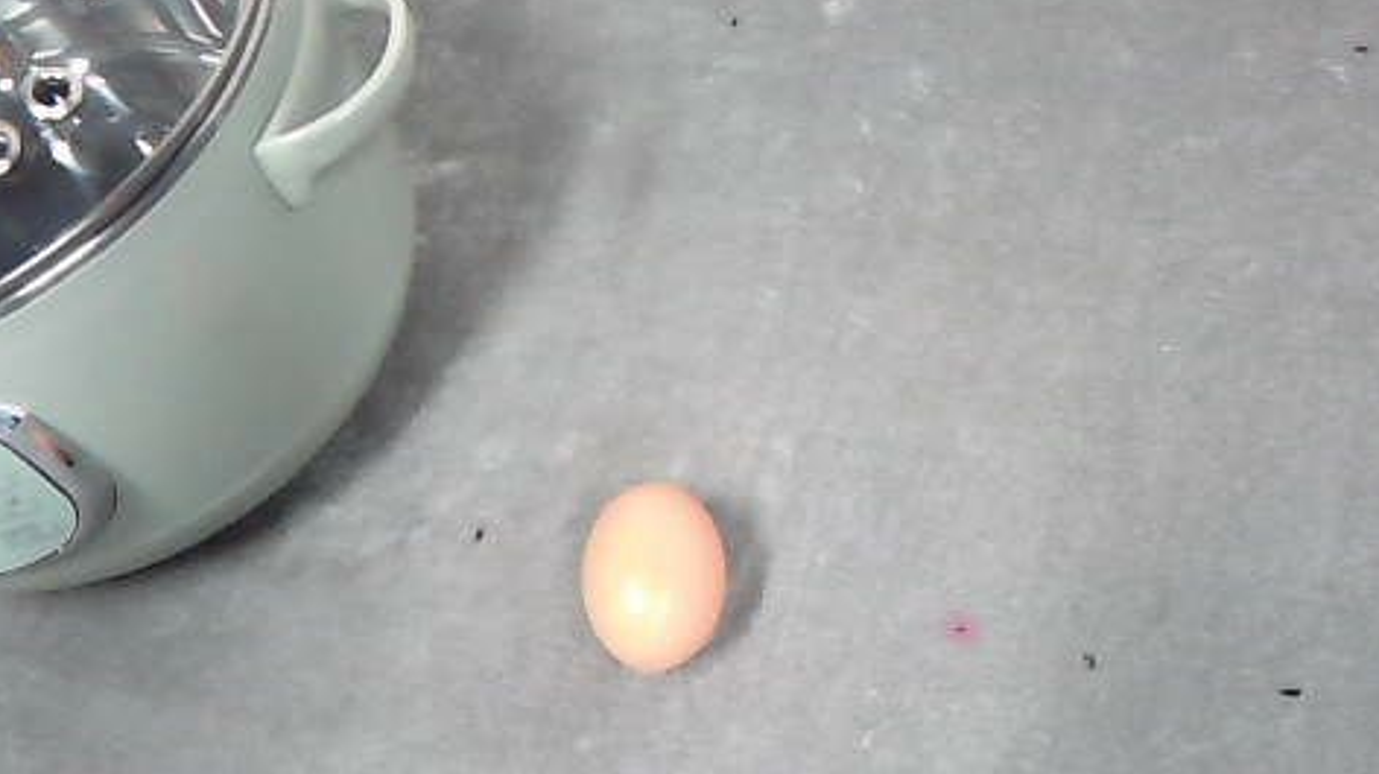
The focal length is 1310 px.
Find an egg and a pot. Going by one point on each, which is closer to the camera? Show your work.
Egg: pixel (655, 568), depth ≈ 37.4 cm
Pot: pixel (51, 182), depth ≈ 45.4 cm
Comparison: 37.4 < 45.4
Answer: egg
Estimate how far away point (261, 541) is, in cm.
44.7
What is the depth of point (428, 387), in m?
0.46
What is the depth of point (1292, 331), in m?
0.41
